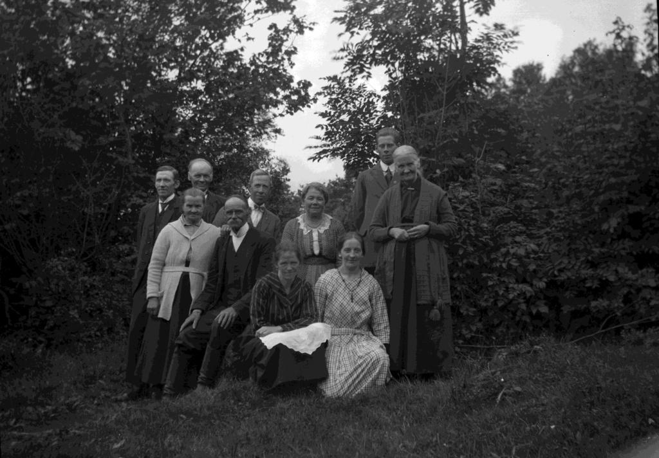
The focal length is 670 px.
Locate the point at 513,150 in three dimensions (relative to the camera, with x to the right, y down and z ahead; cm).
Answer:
(209, -89, 761)

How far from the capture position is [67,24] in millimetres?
7691

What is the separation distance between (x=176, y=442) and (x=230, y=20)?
560cm

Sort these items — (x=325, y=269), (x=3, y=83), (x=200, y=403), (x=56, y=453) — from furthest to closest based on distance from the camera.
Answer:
(x=3, y=83) → (x=325, y=269) → (x=200, y=403) → (x=56, y=453)

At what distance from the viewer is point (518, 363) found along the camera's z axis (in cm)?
490

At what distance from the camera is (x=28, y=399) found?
510cm

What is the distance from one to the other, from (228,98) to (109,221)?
2085 millimetres

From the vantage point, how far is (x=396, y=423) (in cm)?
406

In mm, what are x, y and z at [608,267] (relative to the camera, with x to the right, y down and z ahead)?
(2658, 365, 6398)

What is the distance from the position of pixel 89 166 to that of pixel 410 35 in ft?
13.4

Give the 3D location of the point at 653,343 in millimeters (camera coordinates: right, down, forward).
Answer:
(2736, 970, 5672)

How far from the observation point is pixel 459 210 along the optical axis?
6.62 meters

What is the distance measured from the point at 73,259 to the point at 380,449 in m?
5.16

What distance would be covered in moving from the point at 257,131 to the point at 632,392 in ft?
19.1

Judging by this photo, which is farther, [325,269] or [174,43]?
[174,43]

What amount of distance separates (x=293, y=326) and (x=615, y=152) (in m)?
3.63

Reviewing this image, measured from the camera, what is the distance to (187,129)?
8.41 meters

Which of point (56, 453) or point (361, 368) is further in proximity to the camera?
point (361, 368)

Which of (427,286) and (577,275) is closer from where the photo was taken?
(427,286)

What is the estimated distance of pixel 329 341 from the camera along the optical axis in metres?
5.20

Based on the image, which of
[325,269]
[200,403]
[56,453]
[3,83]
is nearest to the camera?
[56,453]

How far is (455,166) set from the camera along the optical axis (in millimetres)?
7441

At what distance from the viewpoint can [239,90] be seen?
825cm
